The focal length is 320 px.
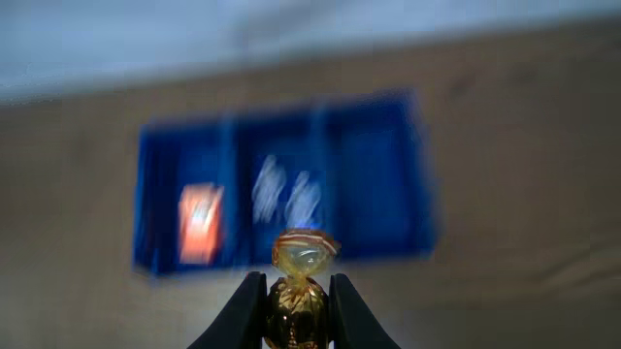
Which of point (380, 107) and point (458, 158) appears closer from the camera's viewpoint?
point (380, 107)

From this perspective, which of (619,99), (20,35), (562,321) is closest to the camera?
(562,321)

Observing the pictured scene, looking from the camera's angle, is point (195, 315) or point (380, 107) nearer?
point (380, 107)

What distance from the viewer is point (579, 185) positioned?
0.373 m

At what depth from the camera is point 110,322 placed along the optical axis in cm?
37.2

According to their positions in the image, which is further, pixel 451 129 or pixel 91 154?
pixel 91 154

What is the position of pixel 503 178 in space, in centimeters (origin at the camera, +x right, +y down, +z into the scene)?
(23.5, 0.1, 38.3)

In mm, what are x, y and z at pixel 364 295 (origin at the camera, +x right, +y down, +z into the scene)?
(63, 133, 358)

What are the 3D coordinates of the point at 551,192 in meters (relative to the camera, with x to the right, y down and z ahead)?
(0.288, 0.018, 0.374)

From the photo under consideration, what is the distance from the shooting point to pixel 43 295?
0.388 metres

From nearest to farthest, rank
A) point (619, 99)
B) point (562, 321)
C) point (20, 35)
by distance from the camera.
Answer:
point (562, 321)
point (20, 35)
point (619, 99)

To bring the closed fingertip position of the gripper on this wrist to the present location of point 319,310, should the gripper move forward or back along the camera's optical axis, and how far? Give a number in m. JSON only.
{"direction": "back", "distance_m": 0.025}

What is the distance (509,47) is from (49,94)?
2.191ft

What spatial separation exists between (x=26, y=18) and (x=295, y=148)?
0.327 m

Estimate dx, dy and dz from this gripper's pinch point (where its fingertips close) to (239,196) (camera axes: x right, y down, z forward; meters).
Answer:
(-0.074, -0.011, 0.238)

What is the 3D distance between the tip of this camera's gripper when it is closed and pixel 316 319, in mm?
28

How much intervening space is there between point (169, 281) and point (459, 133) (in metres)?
0.404

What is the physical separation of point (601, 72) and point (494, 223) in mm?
256

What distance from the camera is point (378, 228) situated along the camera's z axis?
0.372 meters

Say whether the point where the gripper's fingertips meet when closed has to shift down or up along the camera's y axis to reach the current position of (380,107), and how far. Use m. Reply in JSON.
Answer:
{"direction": "up", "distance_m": 0.106}

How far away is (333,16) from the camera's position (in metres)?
0.364

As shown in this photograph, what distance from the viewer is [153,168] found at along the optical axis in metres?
0.341

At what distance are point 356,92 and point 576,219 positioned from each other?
302mm

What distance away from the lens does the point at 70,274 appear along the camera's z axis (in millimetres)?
393

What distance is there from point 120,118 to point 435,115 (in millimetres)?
434

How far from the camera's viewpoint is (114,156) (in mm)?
434

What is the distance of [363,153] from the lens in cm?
40.1
